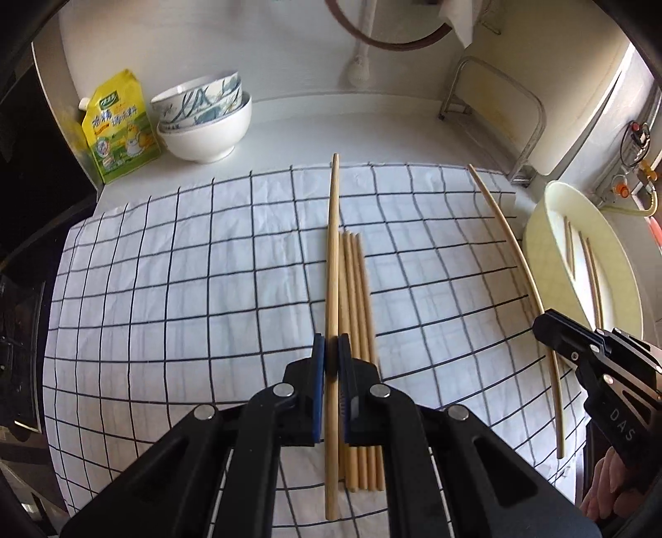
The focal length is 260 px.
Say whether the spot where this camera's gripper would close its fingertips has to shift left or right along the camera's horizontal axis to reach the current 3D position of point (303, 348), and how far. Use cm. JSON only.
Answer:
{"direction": "left", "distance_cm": 2.2}

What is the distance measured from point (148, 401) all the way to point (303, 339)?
0.521 ft

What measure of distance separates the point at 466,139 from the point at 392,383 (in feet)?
1.446

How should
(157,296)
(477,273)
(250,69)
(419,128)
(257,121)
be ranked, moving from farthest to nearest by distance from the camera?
(419,128)
(257,121)
(250,69)
(477,273)
(157,296)

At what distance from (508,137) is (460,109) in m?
0.178

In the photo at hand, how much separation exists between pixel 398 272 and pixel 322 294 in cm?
7.7

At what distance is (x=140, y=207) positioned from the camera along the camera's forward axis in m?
0.249

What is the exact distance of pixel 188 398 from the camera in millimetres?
172

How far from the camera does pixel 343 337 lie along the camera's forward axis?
0.384ft

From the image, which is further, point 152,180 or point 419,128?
point 419,128

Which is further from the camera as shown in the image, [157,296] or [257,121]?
[257,121]

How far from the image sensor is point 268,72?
289 mm

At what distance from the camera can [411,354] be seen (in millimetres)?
204

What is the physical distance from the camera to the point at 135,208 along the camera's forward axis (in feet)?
0.819

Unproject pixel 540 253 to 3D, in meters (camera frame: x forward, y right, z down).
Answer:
(0.209, 0.233, -0.026)

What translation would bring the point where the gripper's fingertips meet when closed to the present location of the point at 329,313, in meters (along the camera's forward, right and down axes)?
(0.001, 0.000, -0.016)

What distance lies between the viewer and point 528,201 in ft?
1.056

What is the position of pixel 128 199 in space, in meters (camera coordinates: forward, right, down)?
(0.274, -0.298, -0.116)

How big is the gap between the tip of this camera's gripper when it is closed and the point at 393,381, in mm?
96

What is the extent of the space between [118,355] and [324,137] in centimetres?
39.1

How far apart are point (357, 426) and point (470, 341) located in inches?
7.57

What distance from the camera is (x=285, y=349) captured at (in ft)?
0.653

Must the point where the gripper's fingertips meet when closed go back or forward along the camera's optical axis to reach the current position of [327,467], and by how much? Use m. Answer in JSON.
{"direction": "back", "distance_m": 0.031}

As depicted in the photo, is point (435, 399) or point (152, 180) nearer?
point (435, 399)

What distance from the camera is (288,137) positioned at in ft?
1.113

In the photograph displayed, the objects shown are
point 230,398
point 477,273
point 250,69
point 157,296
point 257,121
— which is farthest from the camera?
point 257,121

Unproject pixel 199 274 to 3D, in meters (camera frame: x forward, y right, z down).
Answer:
(0.225, -0.128, -0.003)
